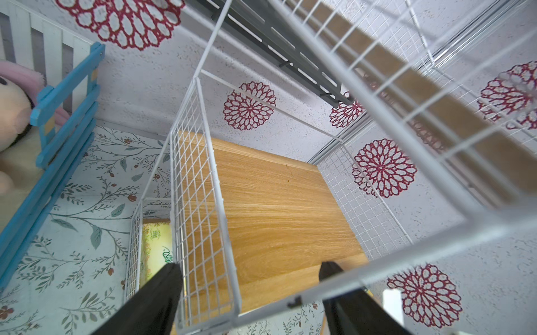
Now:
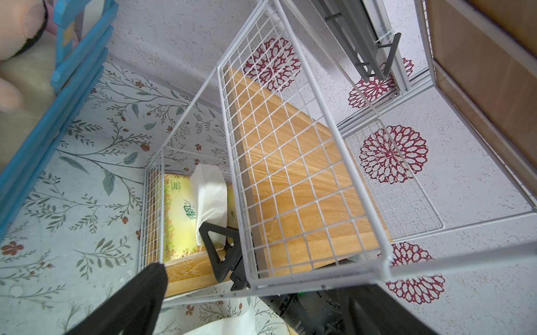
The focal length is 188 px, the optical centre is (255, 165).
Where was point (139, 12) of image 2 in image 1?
[124, 82]
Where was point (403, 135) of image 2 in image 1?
[389, 148]
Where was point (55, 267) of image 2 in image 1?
[41, 326]
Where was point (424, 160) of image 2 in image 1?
[414, 170]
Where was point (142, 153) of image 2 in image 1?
[129, 204]
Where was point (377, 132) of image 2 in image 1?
[364, 148]
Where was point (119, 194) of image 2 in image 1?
[106, 246]
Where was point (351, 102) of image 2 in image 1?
[333, 123]
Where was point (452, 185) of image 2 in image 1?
hidden
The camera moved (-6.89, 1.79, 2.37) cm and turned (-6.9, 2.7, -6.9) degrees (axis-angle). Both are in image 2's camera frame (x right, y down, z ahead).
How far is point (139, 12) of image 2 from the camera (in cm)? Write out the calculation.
Same point in image 1: (124, 82)
Lens distortion: small, but non-square pixels can throw off triangulation
Depth by eye ≈ 36.7 cm
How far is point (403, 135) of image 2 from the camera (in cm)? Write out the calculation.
Same point in image 1: (389, 148)
Lens distortion: small
With the camera's turn undone = (389, 148) rotated by (6.9, -2.7, 6.9) degrees = (380, 141)
Parallax in x = 380 − 403 = -23 px
Pixels from centre = 380 − 255 = 125 px
Depth = (focal length × move right − pixels from centre × move ahead) ÷ parallax = (188 × (-6.89) − 125 × 2.37) ÷ (-23) = (-1295.32 − 296.25) ÷ (-23) = -1591.57 ÷ (-23) = 69.2 cm
